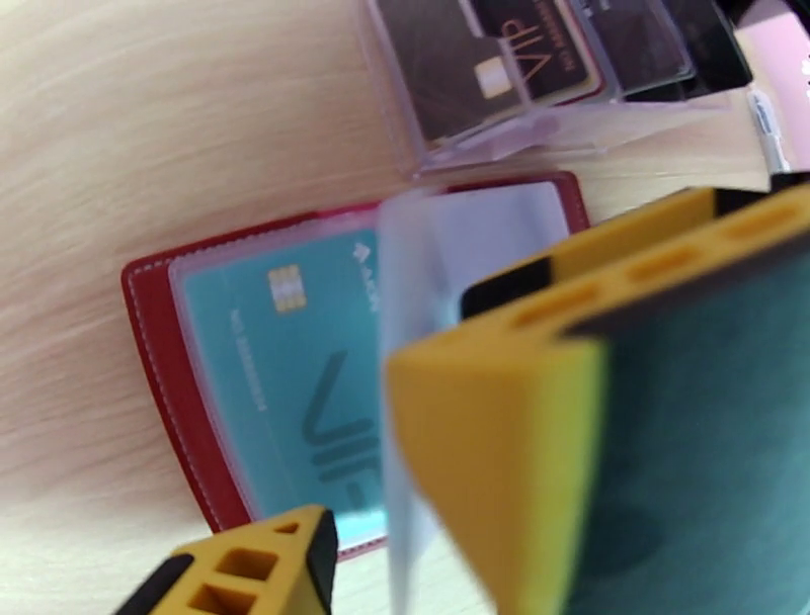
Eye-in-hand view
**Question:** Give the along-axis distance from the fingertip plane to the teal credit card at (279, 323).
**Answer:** 3.9 centimetres

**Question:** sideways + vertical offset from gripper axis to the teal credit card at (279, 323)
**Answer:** left: 3.6 centimetres, up: 3.2 centimetres

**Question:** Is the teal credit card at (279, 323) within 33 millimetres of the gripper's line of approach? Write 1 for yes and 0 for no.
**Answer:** 0

